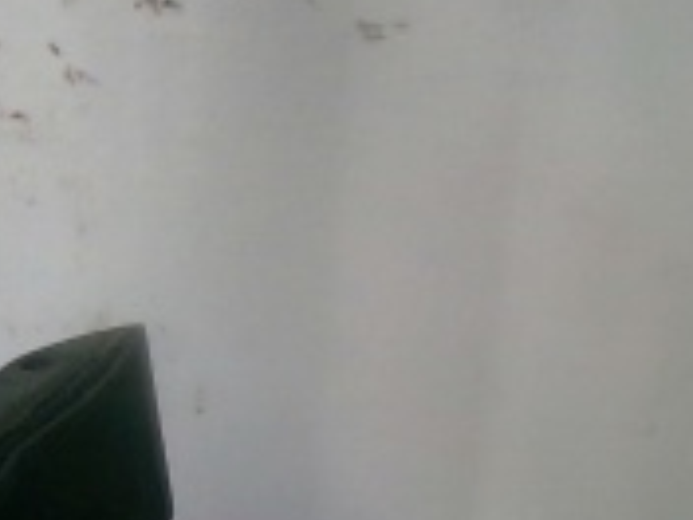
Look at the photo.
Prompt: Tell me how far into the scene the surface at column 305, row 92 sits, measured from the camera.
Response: 28.9 cm

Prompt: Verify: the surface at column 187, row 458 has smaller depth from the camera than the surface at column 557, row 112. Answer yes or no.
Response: no

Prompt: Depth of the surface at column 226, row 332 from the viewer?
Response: 31.0 cm

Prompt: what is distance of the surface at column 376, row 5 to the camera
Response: 28.0 cm

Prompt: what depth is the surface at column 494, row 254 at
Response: 28.7 cm

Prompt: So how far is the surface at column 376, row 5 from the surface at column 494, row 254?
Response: 8.8 cm

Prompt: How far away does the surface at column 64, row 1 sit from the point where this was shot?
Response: 29.9 cm

